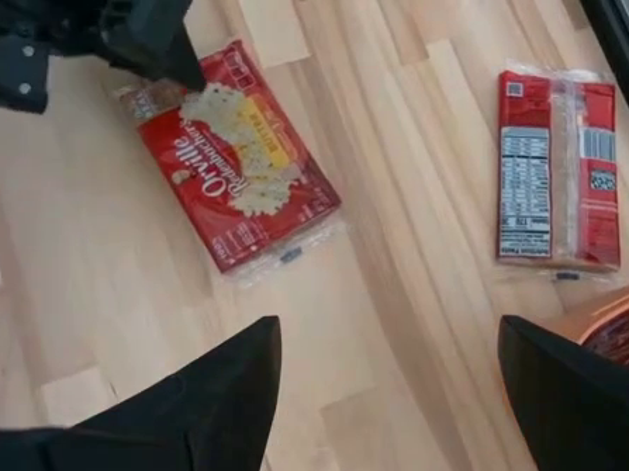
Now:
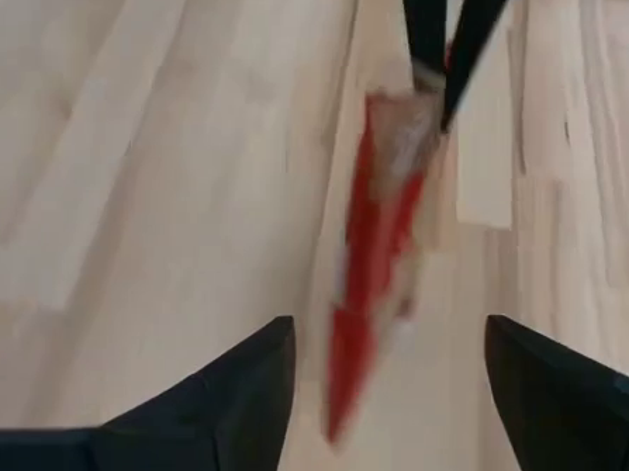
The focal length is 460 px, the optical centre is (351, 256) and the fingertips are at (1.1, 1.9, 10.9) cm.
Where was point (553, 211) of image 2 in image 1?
[338, 22]
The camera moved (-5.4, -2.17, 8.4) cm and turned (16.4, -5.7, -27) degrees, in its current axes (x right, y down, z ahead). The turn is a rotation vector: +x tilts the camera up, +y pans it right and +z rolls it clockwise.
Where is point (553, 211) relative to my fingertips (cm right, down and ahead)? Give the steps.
Match in image 1: (338, 22)
Lens distortion: small
Corrected for the turn = (338, 22) rotated by (-16.4, 5.7, 27) degrees = (452, 192)
Parallax in x = 452 - 553 = -101 px
Pixels from centre = 452 - 351 = 101 px
Depth = (focal length * move right - pixels from centre * move ahead) / parallax = (460 * (-5.4) - 101 * 8.4) / (-101) = (-2484 - 848.4) / (-101) = -3332.4 / (-101) = 33.0 cm
Right of the camera = (x - centre x) * depth / focal length = (553 - 351) * 33.0 / 460 = 14.5 cm
Down from the camera = (y - centre y) * depth / focal length = (211 - 256) * 33.0 / 460 = -3.2 cm
From the fingertips = (right, down, depth) - fingertips = (14.5, -3.2, 33.0) - (1.1, 1.9, 10.9) = (13.4, -5.1, 22.1) cm
Would closing now pinch that exact spot? no
